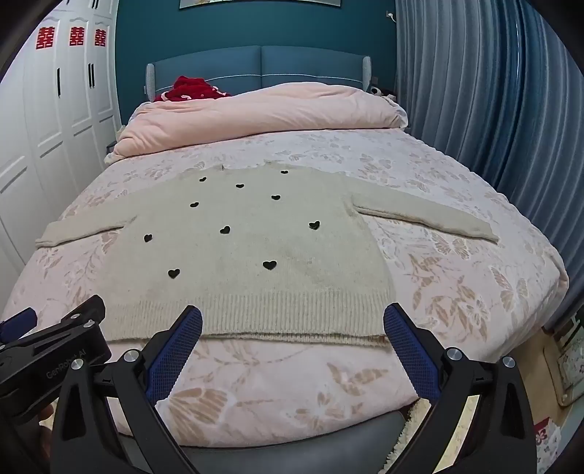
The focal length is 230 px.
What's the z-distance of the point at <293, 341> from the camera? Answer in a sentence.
The point at <293, 341> is at a depth of 24.9 centimetres.
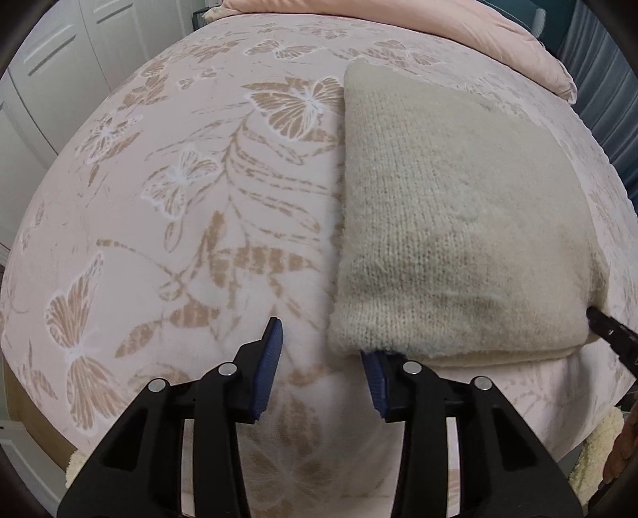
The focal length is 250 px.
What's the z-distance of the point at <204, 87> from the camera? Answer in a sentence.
The point at <204, 87> is at a depth of 22.8 centimetres.
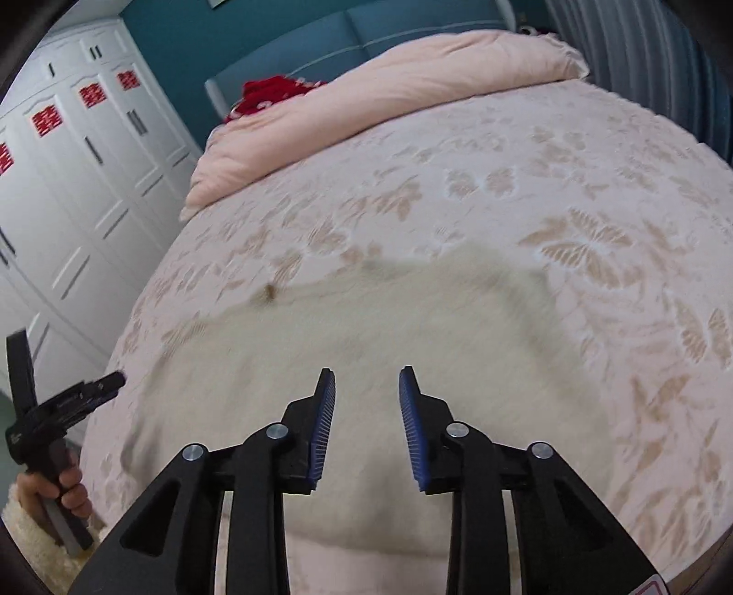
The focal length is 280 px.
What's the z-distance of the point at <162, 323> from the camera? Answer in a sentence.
The point at <162, 323> is at a depth of 47.7 centimetres.
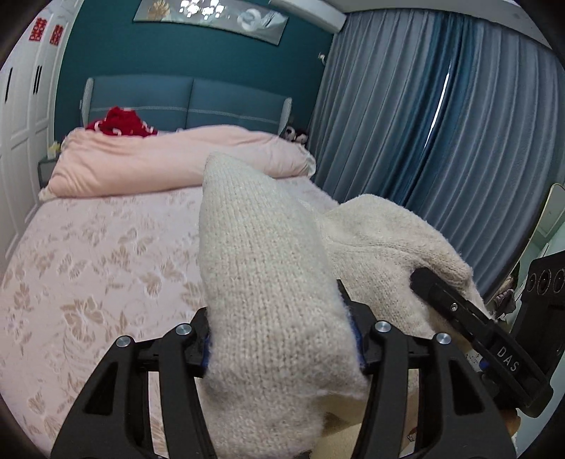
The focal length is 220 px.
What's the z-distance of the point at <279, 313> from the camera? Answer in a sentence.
The point at <279, 313> is at a depth of 6.8 centimetres.
